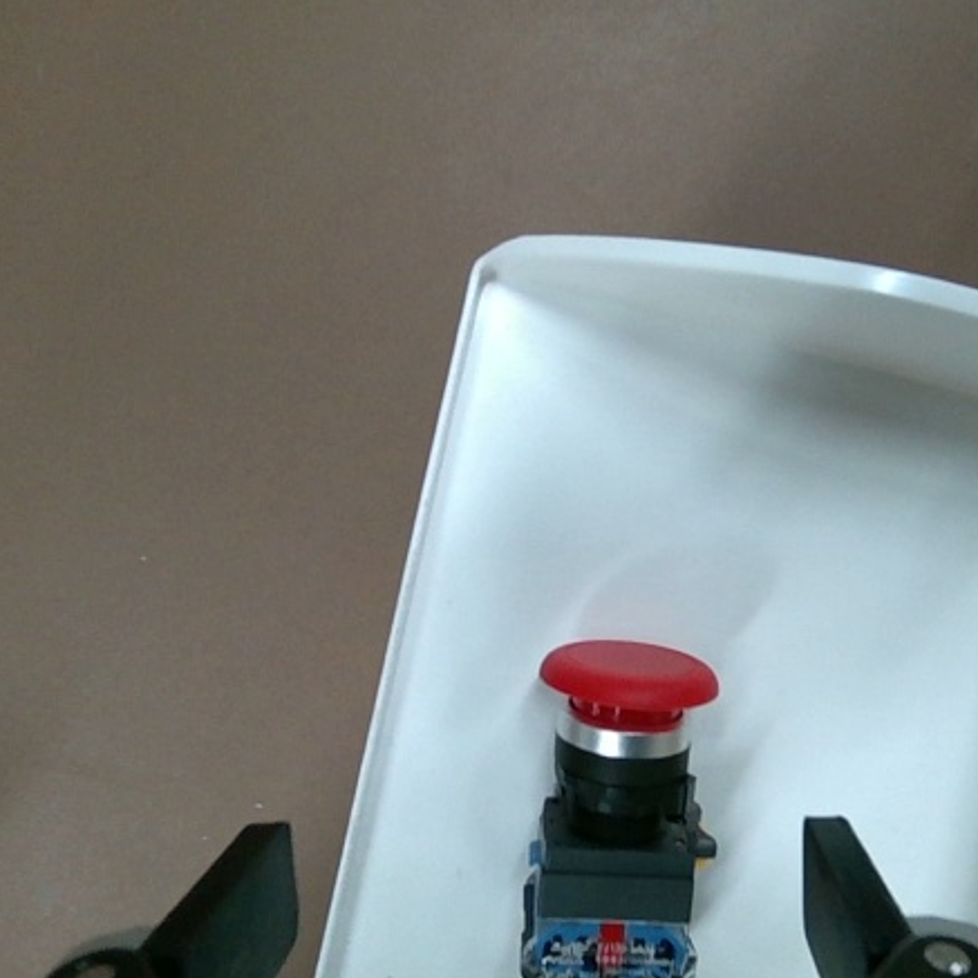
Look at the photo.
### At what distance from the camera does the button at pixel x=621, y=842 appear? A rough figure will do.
0.18 meters

